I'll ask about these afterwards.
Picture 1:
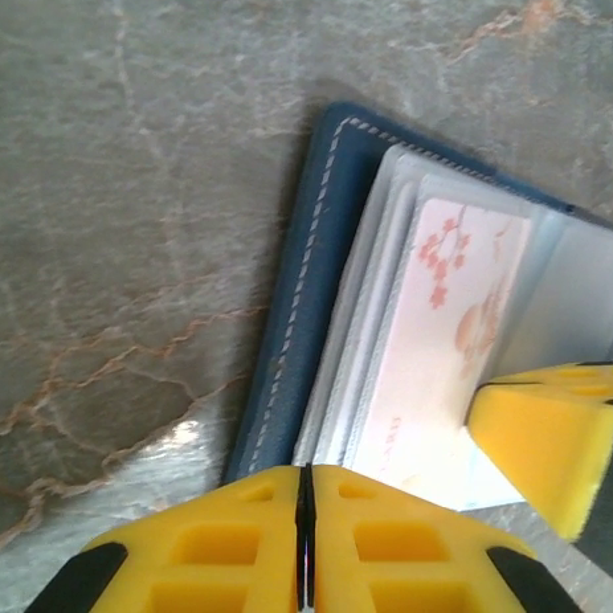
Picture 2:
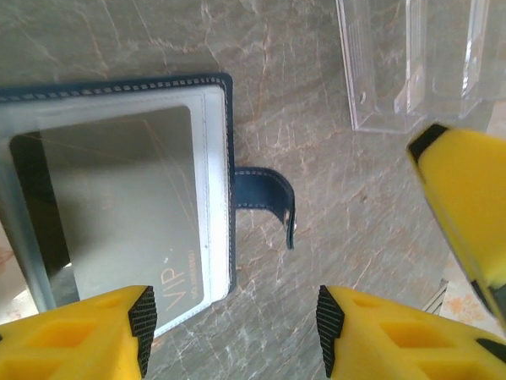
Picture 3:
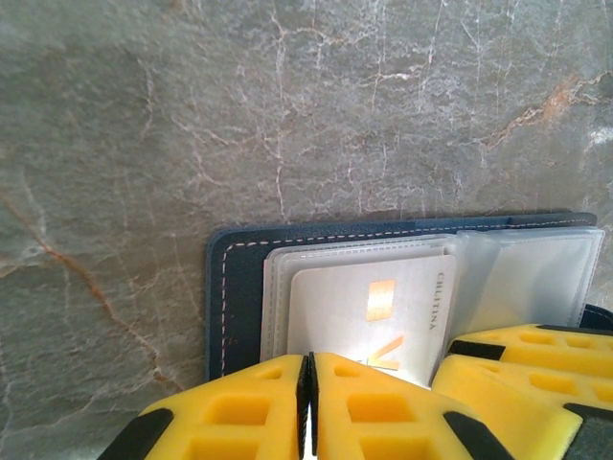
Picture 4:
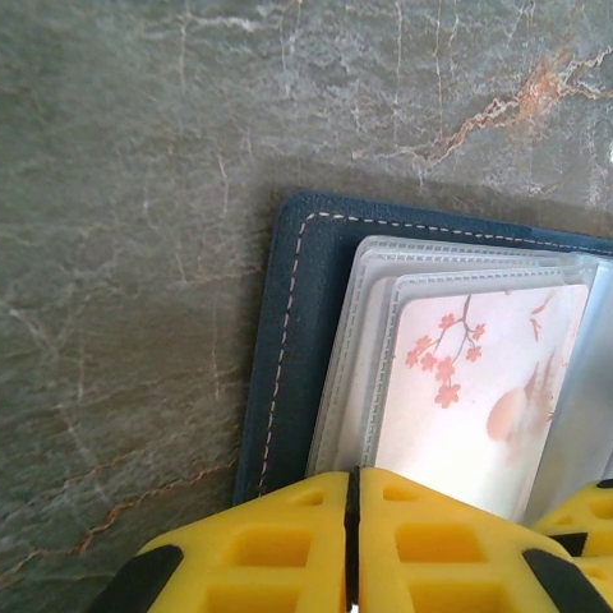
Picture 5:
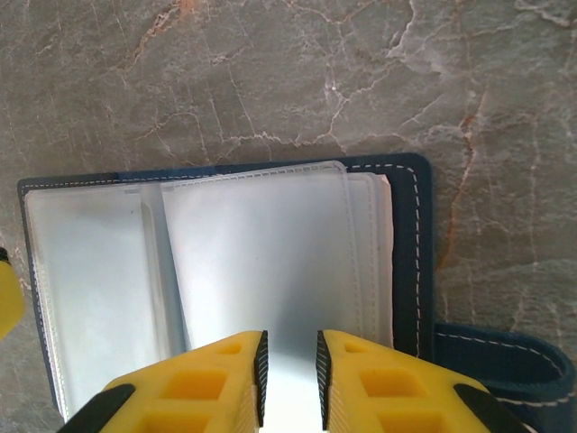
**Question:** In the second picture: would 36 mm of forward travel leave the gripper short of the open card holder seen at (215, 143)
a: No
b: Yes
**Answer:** b

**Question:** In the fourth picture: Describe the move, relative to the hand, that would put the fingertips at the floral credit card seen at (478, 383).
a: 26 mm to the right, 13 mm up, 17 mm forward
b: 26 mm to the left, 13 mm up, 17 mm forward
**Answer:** a

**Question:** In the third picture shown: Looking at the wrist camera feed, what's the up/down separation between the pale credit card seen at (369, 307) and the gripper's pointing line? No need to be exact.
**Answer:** 9 mm up.

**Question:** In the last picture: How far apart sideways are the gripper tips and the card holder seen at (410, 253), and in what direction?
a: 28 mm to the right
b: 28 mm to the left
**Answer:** a

